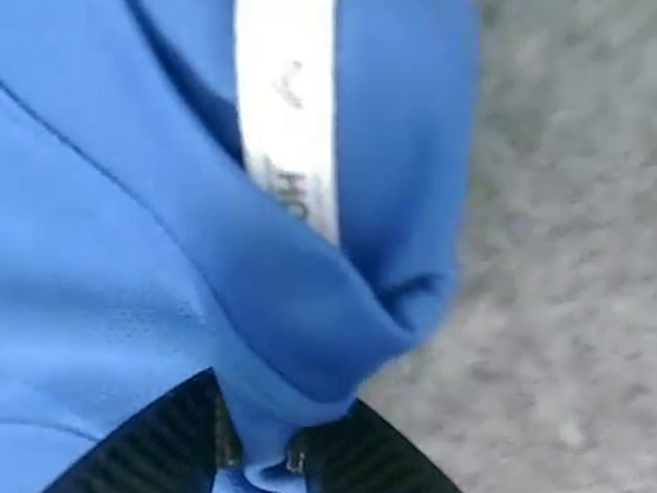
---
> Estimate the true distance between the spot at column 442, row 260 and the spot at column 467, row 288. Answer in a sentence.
Between the spot at column 442, row 260 and the spot at column 467, row 288, the distance is 1.6 cm.
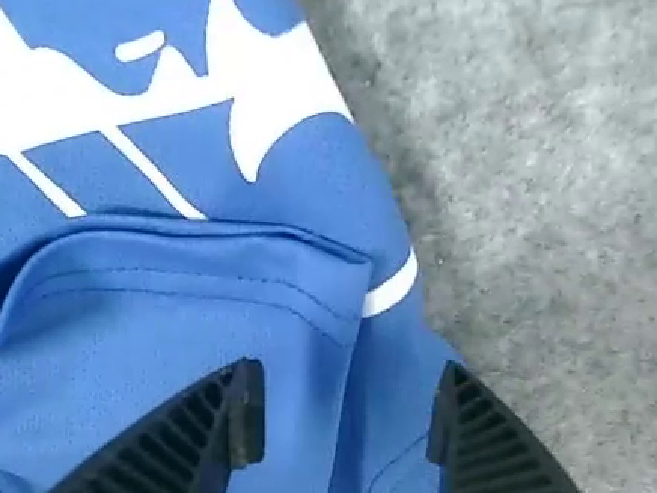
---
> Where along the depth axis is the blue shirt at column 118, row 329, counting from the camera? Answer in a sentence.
The estimated depth of the blue shirt at column 118, row 329 from the camera is 14.4 cm.
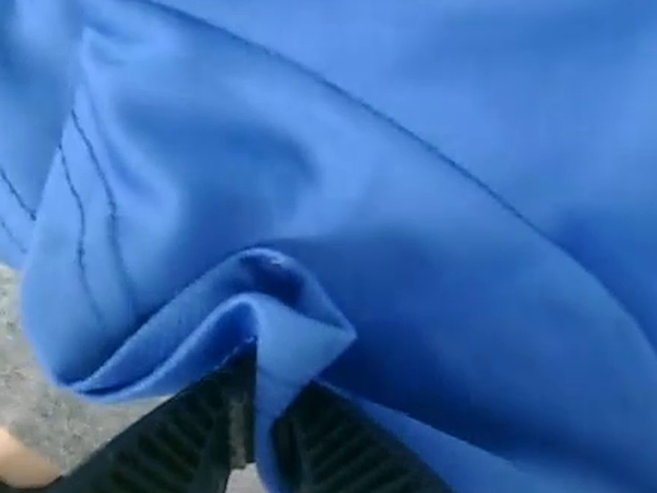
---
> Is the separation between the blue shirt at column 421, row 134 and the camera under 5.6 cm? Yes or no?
no
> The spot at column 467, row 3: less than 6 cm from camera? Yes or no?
no
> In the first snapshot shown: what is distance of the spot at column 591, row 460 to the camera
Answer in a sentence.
The estimated depth of the spot at column 591, row 460 from the camera is 15.1 cm.
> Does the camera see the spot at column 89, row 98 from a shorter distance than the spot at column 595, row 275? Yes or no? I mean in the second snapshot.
yes
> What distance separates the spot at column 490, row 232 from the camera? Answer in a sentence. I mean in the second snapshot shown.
From where the picture was taken, the spot at column 490, row 232 is about 15.8 cm away.
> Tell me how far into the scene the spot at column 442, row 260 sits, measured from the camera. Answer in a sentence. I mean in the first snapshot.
Judging by eye, the spot at column 442, row 260 is 11.3 cm from the camera.
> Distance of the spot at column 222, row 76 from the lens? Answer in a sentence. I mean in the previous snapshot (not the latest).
The z-distance from the camera to the spot at column 222, row 76 is 13.4 cm.
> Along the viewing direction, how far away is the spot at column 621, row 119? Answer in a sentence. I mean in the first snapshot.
In camera coordinates, the spot at column 621, row 119 has a depth of 10.6 cm.
